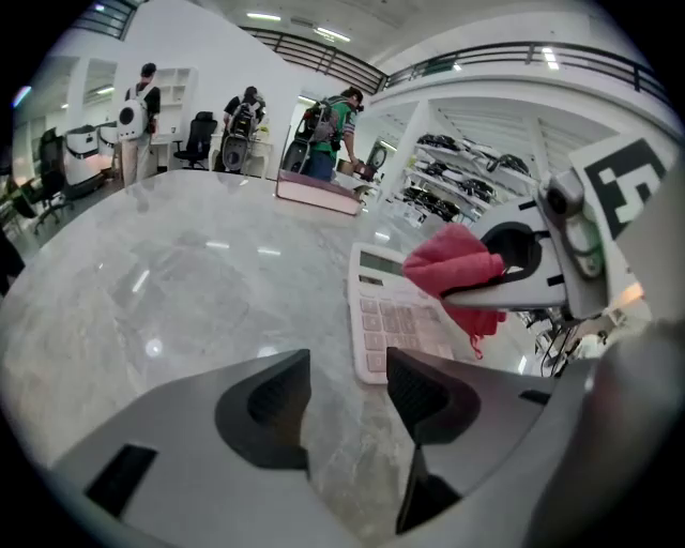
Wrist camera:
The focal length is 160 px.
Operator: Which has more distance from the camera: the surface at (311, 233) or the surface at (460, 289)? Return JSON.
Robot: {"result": "surface at (311, 233)"}
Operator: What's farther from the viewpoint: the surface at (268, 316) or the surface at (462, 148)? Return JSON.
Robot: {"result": "surface at (462, 148)"}
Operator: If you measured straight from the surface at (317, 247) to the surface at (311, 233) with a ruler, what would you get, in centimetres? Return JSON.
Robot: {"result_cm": 4.1}
